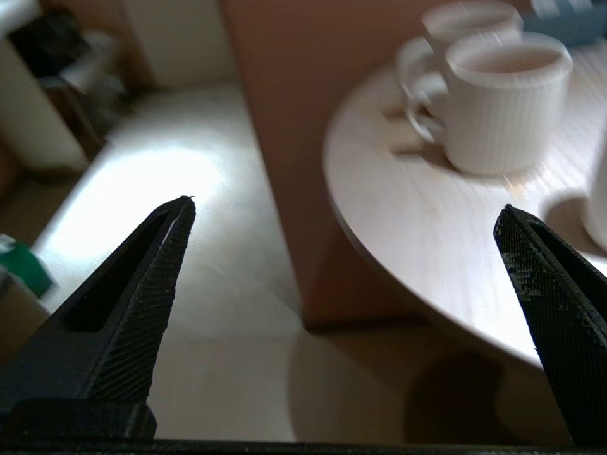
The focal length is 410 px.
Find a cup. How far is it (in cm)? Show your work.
Location: (485, 133)
Edges: (445, 55), (549, 137)
Size in pixels = sqrt((549 - 445)^2 + (137 - 55)^2) = 132 px
Actual size: about 11.4 cm
Distance = focal length * actual size / size in pixels = 410 * 11.4 / 132 = 35.4 cm
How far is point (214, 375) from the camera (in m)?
1.11
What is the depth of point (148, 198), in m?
1.82
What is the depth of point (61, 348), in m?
0.08
